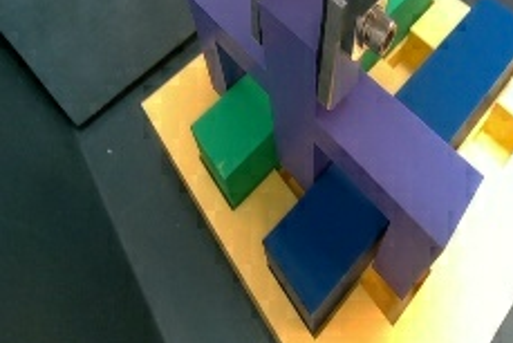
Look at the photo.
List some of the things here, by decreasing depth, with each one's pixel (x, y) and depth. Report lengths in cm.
1. green block: [236, 140], 20.3 cm
2. blue block: [321, 247], 16.8 cm

